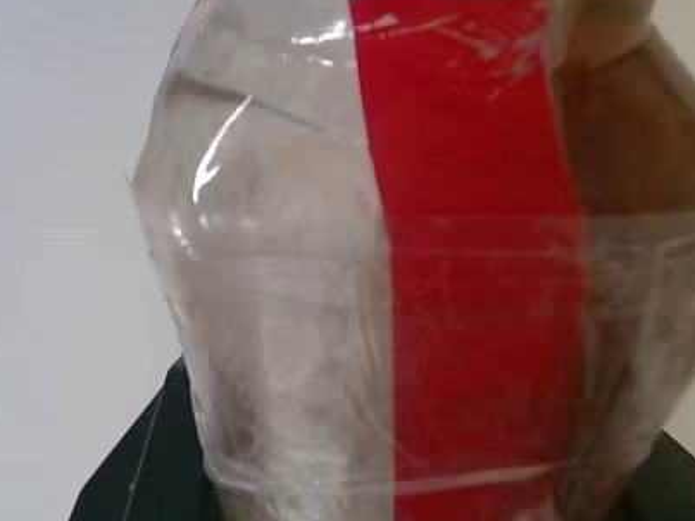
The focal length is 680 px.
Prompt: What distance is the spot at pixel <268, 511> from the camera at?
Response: Maybe 0.063 meters.

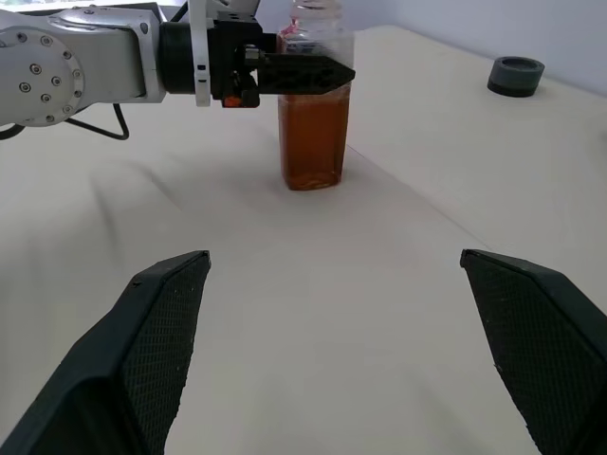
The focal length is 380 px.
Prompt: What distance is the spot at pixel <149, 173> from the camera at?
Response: Maybe 0.361 meters.

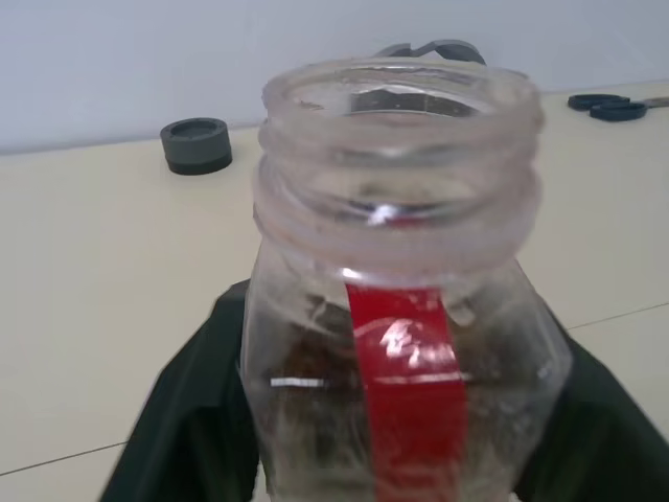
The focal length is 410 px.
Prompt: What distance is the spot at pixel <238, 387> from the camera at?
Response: Maybe 0.063 meters.

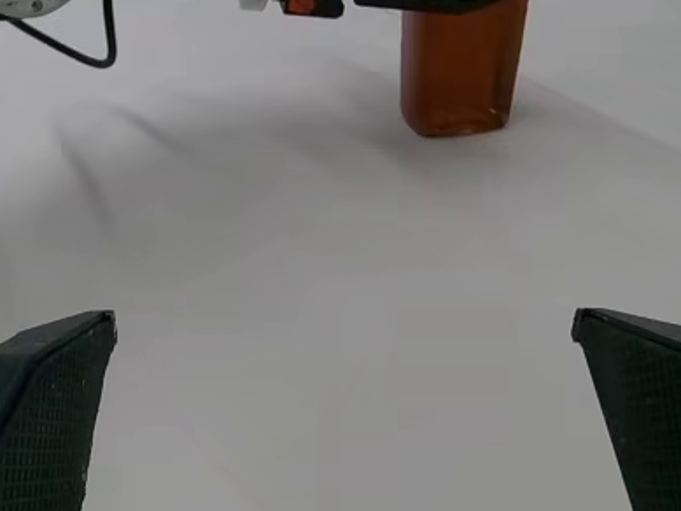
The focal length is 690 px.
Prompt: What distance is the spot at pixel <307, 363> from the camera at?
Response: Maybe 0.236 meters.

